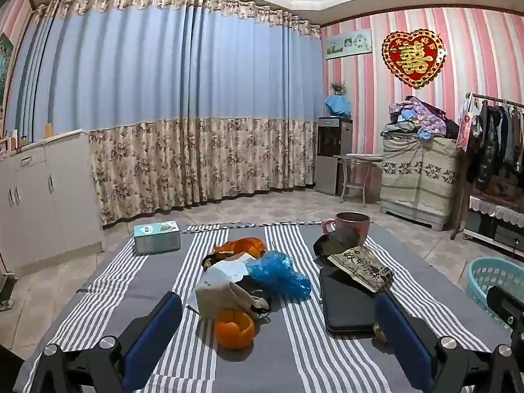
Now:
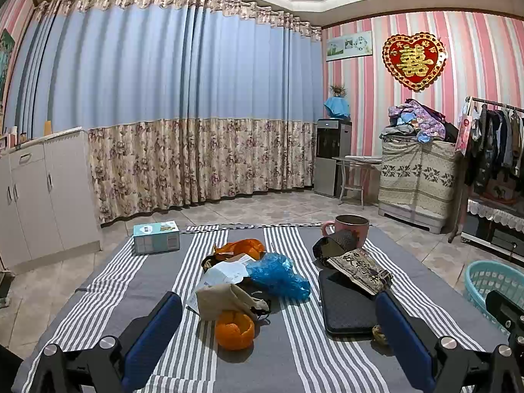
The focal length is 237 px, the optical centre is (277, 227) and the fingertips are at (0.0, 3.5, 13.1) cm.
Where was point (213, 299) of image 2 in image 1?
[213, 298]
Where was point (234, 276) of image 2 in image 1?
[234, 274]
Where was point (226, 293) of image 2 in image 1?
[226, 292]
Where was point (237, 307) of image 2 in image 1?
[236, 306]
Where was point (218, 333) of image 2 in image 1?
[218, 332]
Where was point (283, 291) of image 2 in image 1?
[284, 289]
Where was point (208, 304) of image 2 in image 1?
[207, 302]
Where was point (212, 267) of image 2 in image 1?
[212, 266]
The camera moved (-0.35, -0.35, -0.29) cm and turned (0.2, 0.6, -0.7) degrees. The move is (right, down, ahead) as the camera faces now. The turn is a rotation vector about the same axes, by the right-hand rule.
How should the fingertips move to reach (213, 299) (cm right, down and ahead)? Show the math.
Same point in image 1: (213, 298)
Lens distortion: small
Corrected for the turn = (213, 298) rotated by (-0.2, -0.6, 0.7) degrees = (209, 298)
Parallax in x = 209 - 213 = -4 px, too small to triangulate
Depth by eye ~ 27.2 cm
Right of the camera ~ -7.7 cm
Down from the camera ~ 8.8 cm
Offset = (right, down, depth) - fingertips = (-7.7, 8.8, 27.2) - (0.0, 3.5, 13.1) = (-7.7, 5.3, 14.1) cm
Between the fingers? no
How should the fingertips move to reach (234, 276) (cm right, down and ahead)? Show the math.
Same point in image 1: (234, 274)
Lens distortion: small
Corrected for the turn = (234, 274) rotated by (-0.2, -0.6, 0.7) degrees = (231, 274)
Parallax in x = 231 - 234 = -3 px, too small to triangulate
Depth by eye ~ 34.7 cm
Right of the camera ~ -6.4 cm
Down from the camera ~ 7.3 cm
Offset = (right, down, depth) - fingertips = (-6.4, 7.3, 34.7) - (0.0, 3.5, 13.1) = (-6.4, 3.8, 21.6) cm
Between the fingers? no
